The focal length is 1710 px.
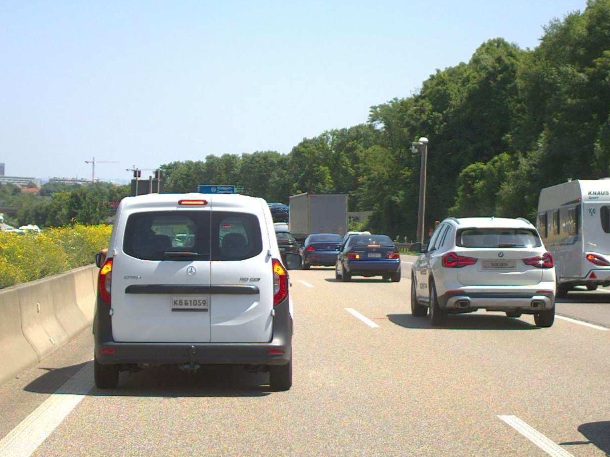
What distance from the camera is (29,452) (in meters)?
11.2

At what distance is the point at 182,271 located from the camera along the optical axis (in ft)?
47.3

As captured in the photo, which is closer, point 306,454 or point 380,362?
point 306,454

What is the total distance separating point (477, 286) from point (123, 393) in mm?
10844

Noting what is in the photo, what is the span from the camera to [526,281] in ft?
82.0

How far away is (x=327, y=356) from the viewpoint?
20.0m

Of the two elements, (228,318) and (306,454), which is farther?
(228,318)

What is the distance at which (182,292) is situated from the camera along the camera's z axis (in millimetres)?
14353

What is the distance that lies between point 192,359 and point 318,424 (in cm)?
168

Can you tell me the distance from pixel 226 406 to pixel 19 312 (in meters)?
3.94

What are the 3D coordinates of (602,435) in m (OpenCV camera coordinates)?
(2.19, 1.52, 12.62)

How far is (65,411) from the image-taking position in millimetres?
13749

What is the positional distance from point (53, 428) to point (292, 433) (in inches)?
69.5

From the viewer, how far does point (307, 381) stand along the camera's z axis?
1678 centimetres

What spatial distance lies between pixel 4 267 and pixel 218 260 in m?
5.02

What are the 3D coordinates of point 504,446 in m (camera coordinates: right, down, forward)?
(1.39, 1.51, 11.90)

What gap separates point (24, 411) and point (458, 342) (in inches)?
385

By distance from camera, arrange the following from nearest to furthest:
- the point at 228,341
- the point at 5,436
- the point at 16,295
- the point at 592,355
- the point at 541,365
the point at 5,436 < the point at 228,341 < the point at 16,295 < the point at 541,365 < the point at 592,355

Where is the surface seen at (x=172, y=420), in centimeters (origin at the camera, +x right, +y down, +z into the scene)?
(-103, 148, 1322)

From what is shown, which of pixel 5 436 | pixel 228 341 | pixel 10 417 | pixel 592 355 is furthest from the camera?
pixel 592 355

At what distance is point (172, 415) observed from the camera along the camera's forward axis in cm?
1355

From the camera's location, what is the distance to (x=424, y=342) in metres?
22.5
